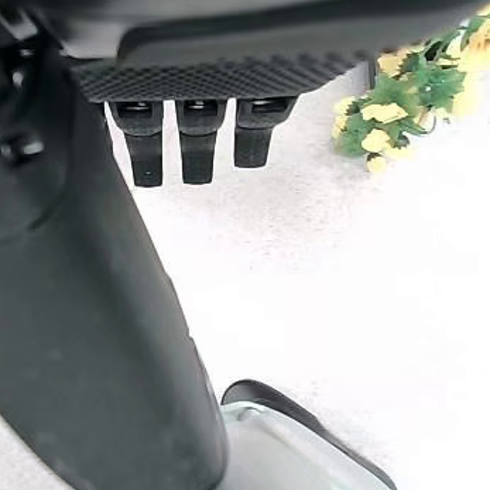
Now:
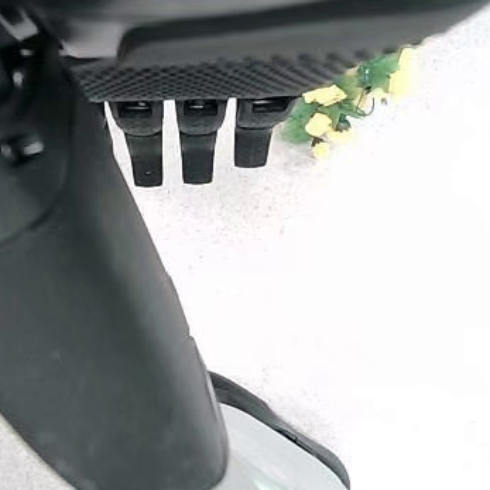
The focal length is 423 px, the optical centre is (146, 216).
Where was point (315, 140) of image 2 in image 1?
[371, 155]
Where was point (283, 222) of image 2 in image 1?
[335, 236]
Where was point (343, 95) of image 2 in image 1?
[404, 113]
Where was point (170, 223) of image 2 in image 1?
[220, 234]
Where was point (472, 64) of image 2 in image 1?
out of view
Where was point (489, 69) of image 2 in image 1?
out of view
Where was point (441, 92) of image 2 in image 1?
out of view
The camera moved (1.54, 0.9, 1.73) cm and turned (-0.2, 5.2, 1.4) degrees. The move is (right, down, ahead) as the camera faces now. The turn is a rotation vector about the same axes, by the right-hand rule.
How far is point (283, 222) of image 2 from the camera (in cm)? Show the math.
Match in image 1: (335, 236)
Lens distortion: small
Corrected for the turn = (335, 236) rotated by (0.2, -5.2, -1.4) degrees = (291, 230)
Parallax in x = 291 - 283 = 8 px, too small to triangulate
Estimated depth ~ 45.3 cm
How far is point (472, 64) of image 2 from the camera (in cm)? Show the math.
Match in image 1: out of view, so can't triangulate
Estimated depth ~ 45.0 cm
